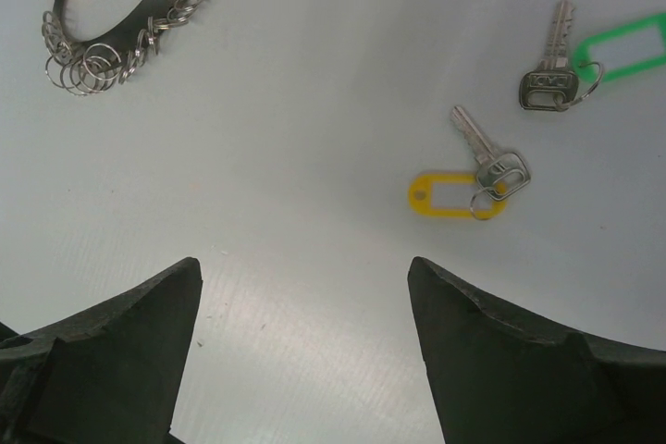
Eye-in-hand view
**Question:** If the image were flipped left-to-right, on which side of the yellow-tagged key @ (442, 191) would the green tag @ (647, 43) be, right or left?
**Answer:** left

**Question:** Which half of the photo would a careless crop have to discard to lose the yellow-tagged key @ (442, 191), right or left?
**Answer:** right

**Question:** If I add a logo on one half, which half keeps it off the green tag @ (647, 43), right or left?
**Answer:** left

